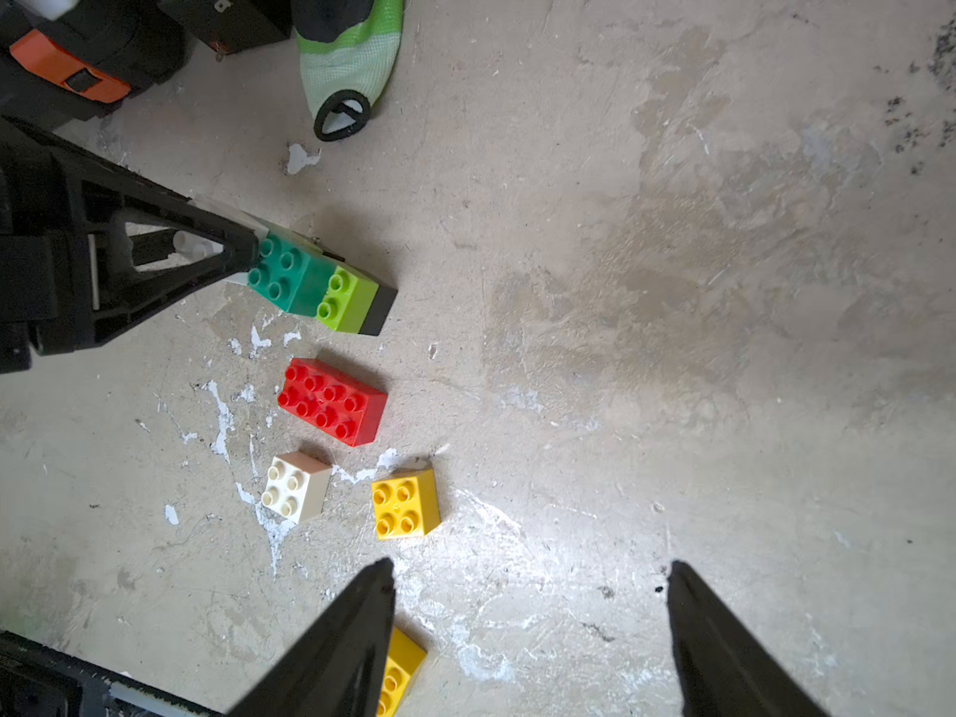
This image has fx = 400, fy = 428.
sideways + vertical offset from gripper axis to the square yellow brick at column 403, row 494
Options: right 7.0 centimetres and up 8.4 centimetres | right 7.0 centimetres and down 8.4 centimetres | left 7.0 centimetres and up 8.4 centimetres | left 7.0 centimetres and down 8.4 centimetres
left 7.0 centimetres and down 8.4 centimetres
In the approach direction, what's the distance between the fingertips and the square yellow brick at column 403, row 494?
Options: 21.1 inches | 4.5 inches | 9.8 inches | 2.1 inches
4.5 inches
